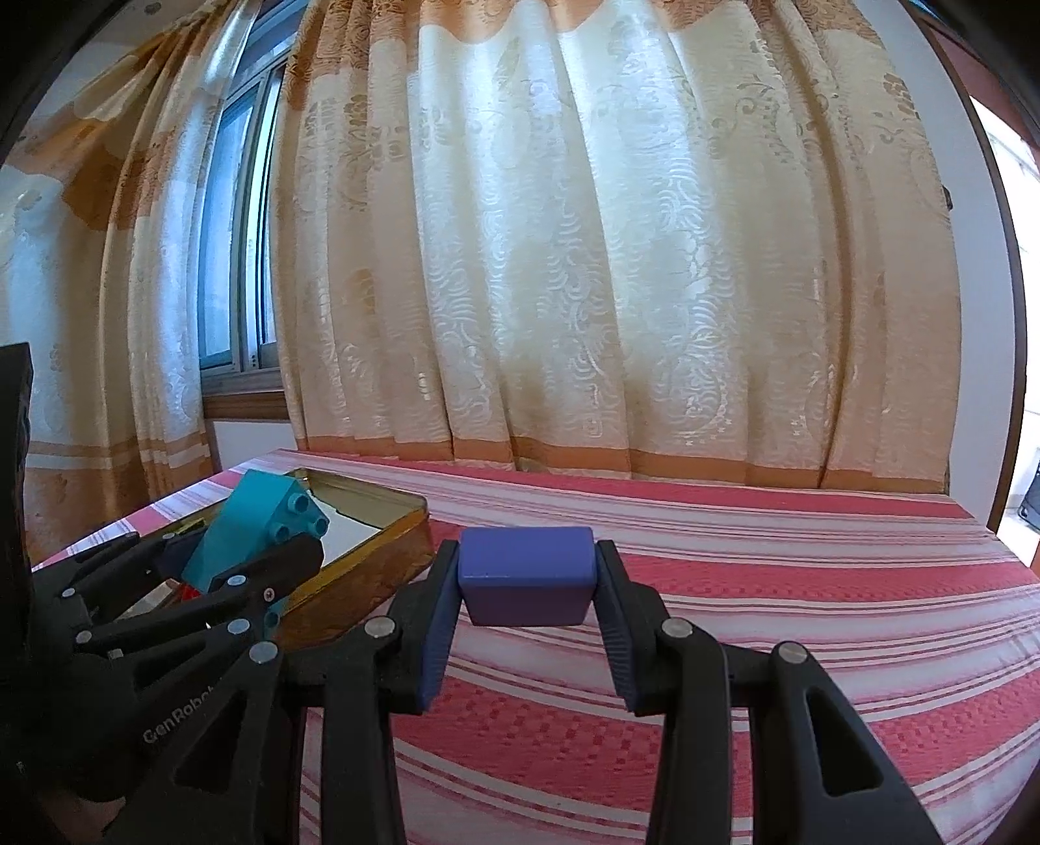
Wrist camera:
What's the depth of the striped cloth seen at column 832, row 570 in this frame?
10.3 in
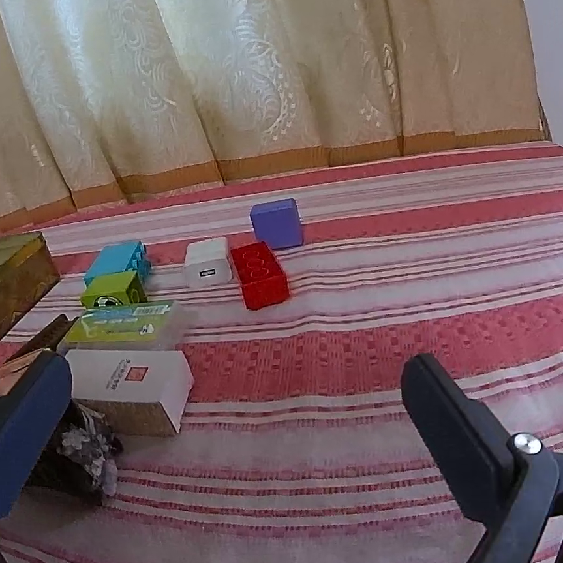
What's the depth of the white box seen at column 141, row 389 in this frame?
7.3 in
